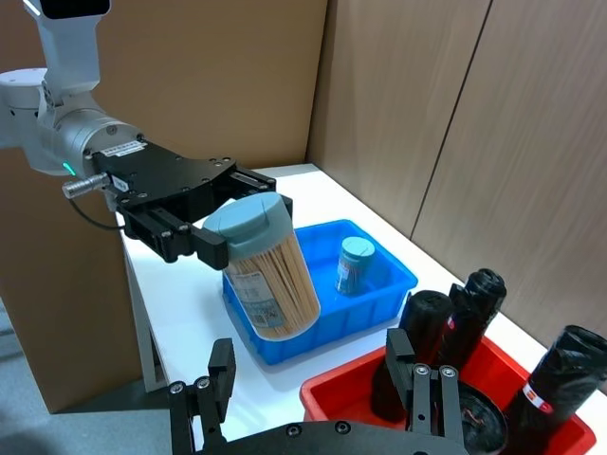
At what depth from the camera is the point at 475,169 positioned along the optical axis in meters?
0.595

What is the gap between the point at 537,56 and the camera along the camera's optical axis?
0.488m

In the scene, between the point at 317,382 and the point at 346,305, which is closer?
the point at 317,382

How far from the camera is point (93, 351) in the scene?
94.9cm

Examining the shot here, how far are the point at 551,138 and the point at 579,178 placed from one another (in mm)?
63

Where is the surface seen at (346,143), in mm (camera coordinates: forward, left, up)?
(857, -102, 194)

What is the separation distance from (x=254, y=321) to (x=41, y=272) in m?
0.743

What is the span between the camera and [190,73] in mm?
735

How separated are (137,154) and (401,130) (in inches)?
21.73

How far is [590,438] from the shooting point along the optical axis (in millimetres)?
353

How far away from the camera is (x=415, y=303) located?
13.46 inches

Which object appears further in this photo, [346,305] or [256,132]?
[256,132]

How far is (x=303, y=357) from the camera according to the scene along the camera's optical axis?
469 mm

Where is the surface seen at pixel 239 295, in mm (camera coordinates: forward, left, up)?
(221, 37, -40)

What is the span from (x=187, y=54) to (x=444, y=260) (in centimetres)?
62.2

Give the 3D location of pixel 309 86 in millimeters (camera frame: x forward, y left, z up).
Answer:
(891, -18, 338)

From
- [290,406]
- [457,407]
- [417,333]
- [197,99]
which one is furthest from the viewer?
[197,99]

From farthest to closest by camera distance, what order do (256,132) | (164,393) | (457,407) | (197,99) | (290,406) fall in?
(164,393)
(256,132)
(197,99)
(290,406)
(457,407)

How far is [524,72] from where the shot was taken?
0.506 metres

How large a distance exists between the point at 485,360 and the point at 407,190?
1.215 feet

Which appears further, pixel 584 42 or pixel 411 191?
pixel 411 191

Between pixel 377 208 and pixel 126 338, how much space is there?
2.402ft

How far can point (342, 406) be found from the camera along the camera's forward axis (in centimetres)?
41.3
